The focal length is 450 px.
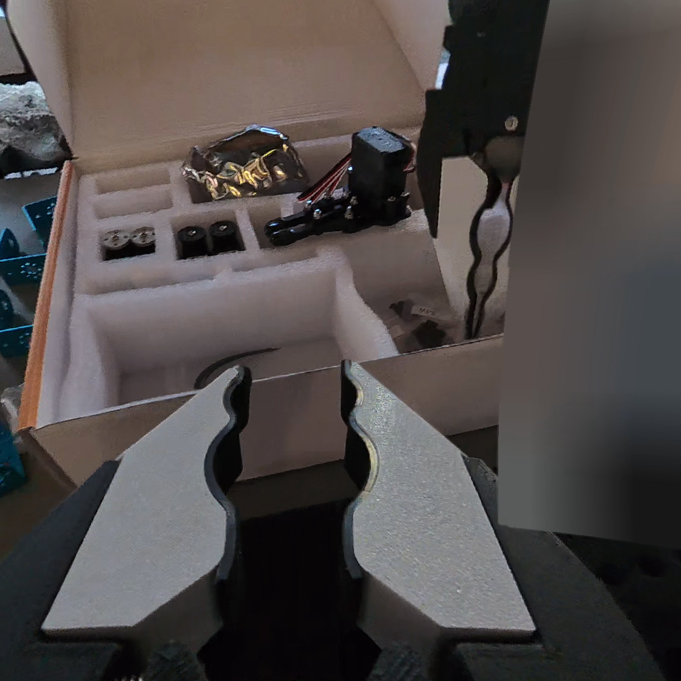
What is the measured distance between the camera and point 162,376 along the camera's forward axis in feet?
1.011

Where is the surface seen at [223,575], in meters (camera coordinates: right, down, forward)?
(-0.019, 0.037, 0.064)

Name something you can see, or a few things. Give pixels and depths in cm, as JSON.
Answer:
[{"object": "black servo assembly", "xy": [348, 204], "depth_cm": 34.1}, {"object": "cardboard box", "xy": [284, 413], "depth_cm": 23.0}]

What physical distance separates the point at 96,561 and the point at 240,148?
0.369 m

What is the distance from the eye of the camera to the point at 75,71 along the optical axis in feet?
1.447

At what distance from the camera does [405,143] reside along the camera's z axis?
0.316 meters

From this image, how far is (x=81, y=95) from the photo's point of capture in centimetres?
42.4

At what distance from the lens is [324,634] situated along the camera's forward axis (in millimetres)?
187

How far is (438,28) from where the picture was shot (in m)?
0.436

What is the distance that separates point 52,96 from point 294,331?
0.899ft

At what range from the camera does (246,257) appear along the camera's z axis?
12.29 inches

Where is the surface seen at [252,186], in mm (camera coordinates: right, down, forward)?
(-74, -118, 382)

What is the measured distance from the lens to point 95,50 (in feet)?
1.512

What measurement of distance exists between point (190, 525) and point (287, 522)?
6.70 inches

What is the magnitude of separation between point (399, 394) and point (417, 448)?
5.96 inches
